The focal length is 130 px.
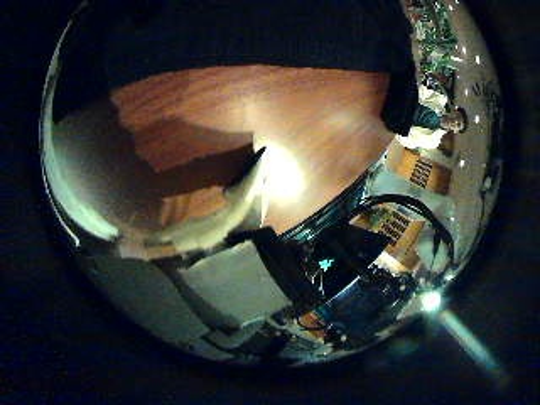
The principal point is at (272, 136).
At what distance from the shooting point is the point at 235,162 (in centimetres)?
5.8

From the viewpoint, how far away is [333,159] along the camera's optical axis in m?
0.093

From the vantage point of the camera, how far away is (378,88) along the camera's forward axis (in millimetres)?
104

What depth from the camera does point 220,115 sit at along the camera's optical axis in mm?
49

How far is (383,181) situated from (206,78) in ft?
1.452

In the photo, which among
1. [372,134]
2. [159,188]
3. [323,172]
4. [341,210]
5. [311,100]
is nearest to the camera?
[159,188]

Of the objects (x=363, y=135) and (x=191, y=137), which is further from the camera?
(x=363, y=135)

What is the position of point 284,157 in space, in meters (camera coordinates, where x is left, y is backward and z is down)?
(-0.007, -0.070, 0.012)

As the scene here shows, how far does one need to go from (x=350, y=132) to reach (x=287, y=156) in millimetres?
61

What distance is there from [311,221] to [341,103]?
0.790 ft

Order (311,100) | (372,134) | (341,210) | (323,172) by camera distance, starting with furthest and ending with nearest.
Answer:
1. (341,210)
2. (372,134)
3. (323,172)
4. (311,100)

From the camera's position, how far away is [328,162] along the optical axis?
9.1cm

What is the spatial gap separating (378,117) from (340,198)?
0.678 feet

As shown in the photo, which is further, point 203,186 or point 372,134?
point 372,134

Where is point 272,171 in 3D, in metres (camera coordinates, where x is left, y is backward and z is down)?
(0.000, -0.069, 0.019)

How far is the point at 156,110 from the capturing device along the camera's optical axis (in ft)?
0.121

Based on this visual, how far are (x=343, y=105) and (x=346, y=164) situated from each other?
0.189 ft

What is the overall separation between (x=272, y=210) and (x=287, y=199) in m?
0.012

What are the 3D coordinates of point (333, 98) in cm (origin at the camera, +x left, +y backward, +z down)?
(-3.9, -7.5, -2.4)

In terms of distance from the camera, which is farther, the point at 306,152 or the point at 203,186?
the point at 306,152

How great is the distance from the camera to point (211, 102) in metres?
0.046

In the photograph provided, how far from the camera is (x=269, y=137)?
0.062m

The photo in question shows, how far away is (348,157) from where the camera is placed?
0.105 m
